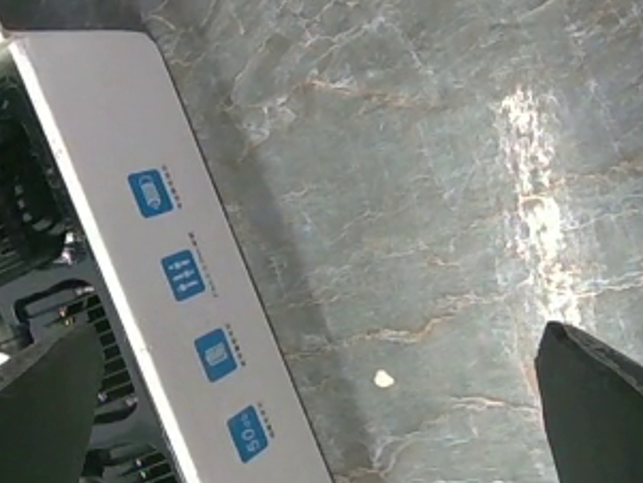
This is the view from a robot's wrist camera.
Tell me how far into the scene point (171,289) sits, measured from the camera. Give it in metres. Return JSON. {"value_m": 0.277}
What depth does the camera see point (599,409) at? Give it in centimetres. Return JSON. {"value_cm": 11.7}
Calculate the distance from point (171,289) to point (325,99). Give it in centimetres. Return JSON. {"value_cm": 8.1}
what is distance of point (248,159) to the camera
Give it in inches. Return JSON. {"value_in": 11.8}
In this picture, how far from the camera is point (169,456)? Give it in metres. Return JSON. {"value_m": 0.279}
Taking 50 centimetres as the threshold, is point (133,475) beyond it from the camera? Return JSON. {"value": false}
